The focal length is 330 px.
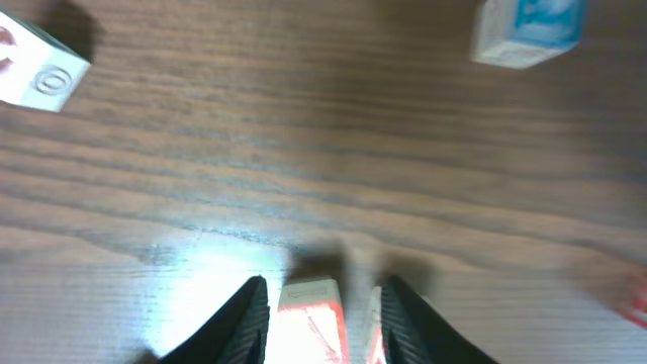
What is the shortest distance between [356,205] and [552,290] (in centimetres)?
12.1

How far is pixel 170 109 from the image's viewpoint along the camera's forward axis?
167 mm

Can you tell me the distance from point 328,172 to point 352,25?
3.02 inches

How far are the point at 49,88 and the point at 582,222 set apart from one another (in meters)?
0.28

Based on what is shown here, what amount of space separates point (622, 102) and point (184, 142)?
9.26 inches

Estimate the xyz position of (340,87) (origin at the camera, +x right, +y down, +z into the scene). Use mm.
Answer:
(10, -48, 170)

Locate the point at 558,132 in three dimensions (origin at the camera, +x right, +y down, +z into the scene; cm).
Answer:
(12.9, -2.6, 17.6)

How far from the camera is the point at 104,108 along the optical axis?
0.17 m

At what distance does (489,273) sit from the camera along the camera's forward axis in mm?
180

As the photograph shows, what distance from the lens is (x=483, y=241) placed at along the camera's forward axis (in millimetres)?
178

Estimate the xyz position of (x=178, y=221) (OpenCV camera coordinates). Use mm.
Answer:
(-74, 22, 171)

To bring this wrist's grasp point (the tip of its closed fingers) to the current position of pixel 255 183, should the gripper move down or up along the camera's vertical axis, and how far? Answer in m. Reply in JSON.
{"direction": "up", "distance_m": 0.033}

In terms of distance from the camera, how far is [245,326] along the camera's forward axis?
2.85 inches

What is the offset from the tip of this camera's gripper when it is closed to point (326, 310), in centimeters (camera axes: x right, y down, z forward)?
(0.3, 2.3, 5.2)

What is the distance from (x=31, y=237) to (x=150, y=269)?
2.46 inches

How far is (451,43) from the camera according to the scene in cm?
17.1

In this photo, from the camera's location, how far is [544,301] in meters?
0.18

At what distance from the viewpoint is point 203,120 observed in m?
0.17

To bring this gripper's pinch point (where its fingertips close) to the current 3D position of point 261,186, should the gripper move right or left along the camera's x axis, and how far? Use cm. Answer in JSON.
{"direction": "left", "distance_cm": 3.1}

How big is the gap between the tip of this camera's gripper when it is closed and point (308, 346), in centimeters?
6.6

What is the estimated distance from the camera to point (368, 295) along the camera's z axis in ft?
0.58

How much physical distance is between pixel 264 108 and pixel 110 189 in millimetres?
90
